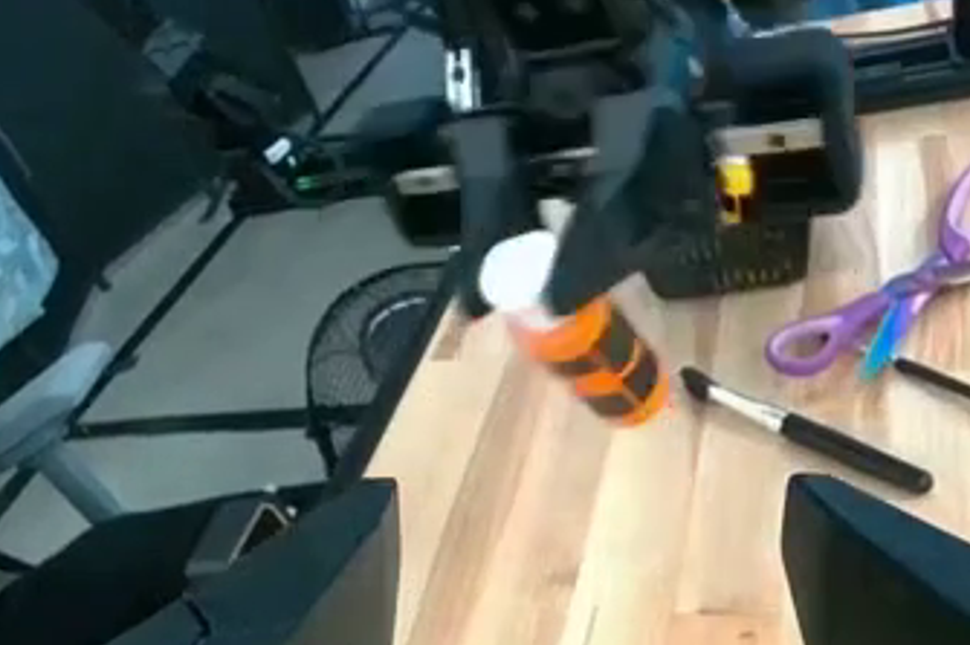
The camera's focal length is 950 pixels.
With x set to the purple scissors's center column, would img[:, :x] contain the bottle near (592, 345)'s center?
yes
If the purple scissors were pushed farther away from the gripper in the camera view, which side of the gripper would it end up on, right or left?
right
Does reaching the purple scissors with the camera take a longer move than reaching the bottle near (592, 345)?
yes
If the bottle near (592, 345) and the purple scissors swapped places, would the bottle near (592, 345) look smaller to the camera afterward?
yes
